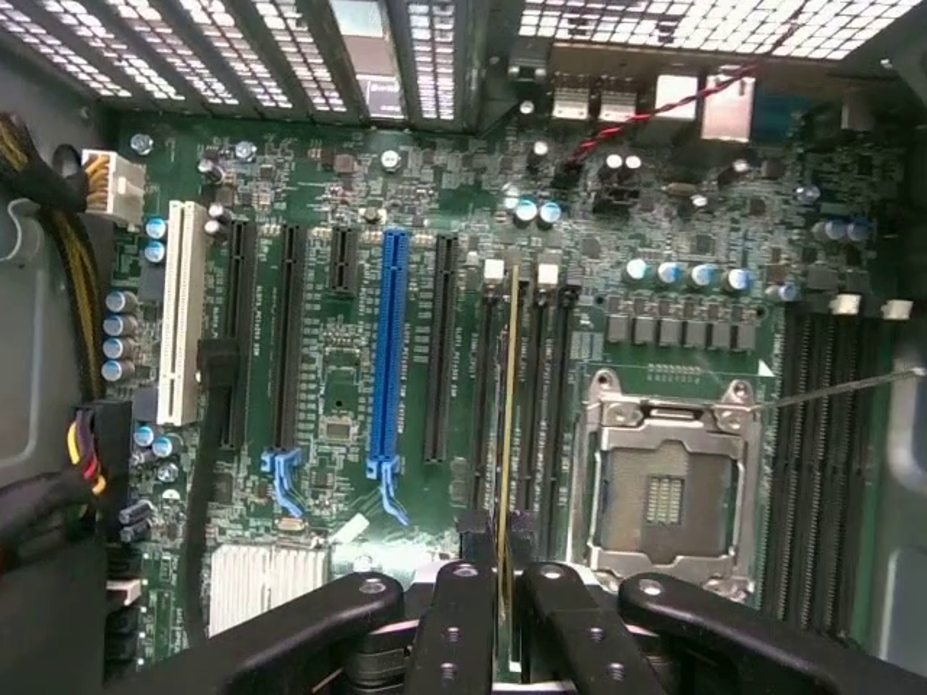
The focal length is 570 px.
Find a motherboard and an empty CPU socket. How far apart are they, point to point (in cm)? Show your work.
Motherboard: pixel (349, 406), depth: about 23.4 cm
Empty CPU socket: pixel (664, 493), depth: about 23.4 cm
Difference in the image plane: about 13.4 cm
Depth difference = 23.4 - 23.4 = 0.0 cm
Straight-line distance = sqrt(difference in the image plane^2 + depth difference^2) = sqrt(13.4^2 + 0.0^2) = 13.4 cm
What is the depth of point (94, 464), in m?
0.191
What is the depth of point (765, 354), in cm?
23.5
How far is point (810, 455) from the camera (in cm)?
23.4
